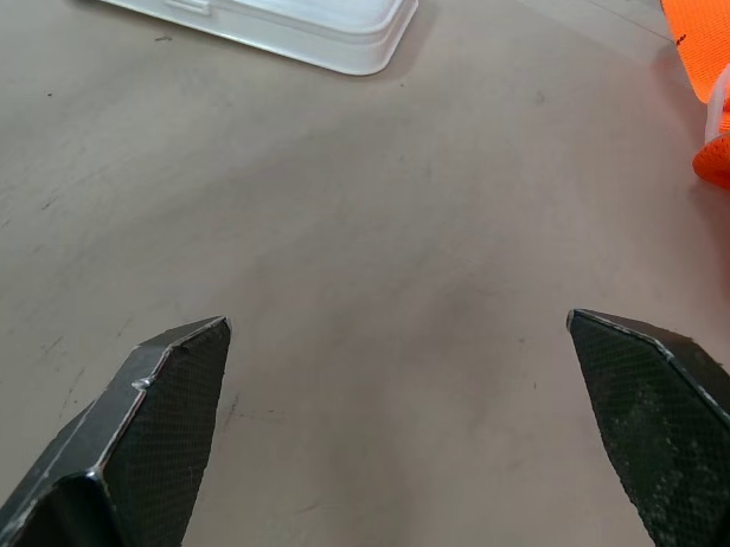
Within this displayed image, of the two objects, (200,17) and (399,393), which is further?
(200,17)

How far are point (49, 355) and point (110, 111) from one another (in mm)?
101

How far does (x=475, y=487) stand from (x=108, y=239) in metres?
0.132

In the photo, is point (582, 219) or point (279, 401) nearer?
point (279, 401)

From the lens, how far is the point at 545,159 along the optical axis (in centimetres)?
19.2

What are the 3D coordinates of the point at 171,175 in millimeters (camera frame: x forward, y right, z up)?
(164, -69, 35)

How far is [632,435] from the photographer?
79 millimetres

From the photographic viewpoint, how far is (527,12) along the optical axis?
25.3cm

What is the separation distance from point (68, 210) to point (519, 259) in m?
0.154

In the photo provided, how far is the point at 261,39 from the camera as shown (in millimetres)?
200

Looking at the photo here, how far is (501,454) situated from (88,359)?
0.115 m

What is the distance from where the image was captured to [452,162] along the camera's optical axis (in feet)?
0.607

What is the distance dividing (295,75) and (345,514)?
17.1 cm

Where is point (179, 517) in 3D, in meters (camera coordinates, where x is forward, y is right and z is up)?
(0.071, -0.029, -0.038)

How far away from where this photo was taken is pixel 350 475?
0.389 feet

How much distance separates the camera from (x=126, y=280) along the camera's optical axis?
141 millimetres

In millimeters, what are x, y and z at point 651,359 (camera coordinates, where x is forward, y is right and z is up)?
(74, 46, -14)

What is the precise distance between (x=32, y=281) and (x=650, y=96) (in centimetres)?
26.8

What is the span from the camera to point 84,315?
0.133 m

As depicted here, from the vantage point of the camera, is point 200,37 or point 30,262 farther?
point 200,37

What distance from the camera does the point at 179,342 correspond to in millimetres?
77
